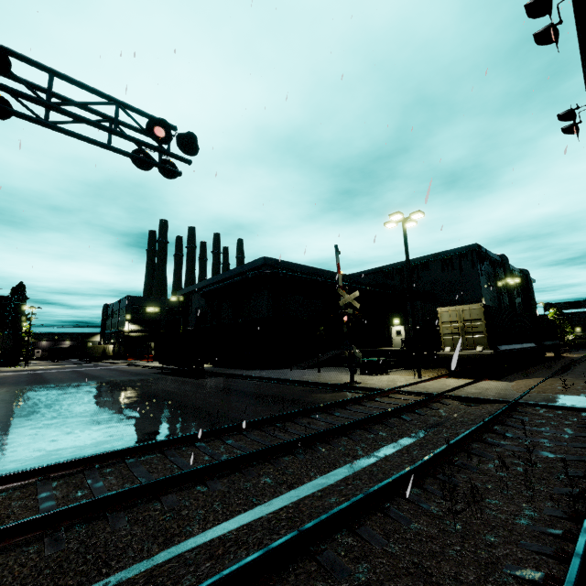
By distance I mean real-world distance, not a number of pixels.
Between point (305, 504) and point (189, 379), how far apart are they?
20544 millimetres

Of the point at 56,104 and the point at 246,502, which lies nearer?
the point at 246,502

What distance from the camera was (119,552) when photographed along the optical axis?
11.3ft

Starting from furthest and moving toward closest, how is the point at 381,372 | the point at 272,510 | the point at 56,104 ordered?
1. the point at 381,372
2. the point at 56,104
3. the point at 272,510

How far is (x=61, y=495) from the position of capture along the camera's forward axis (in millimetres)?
4727

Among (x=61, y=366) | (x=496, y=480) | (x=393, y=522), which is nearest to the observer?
(x=393, y=522)

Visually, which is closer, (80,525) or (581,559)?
(581,559)

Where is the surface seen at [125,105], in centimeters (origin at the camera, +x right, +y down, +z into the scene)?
(-455, -510, 798)

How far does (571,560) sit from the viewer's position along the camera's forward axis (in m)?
2.71

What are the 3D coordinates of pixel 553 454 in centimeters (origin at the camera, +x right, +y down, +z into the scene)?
(516, 320, 580)

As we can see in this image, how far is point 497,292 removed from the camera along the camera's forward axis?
4819 centimetres

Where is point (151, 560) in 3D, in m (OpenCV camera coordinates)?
(-1.62, 3.06, 3.35)

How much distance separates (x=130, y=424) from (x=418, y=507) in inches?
356

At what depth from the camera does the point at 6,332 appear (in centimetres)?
5053

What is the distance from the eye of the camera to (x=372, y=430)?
7582 mm

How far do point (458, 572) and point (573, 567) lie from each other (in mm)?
976

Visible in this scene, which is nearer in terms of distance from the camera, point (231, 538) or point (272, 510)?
point (231, 538)

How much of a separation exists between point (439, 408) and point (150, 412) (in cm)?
1056

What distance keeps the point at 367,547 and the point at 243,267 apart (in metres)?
28.7

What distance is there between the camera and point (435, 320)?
34781mm

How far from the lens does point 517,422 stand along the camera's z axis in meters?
8.02

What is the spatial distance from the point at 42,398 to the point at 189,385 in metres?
7.54

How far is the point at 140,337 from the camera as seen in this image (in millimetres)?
69875
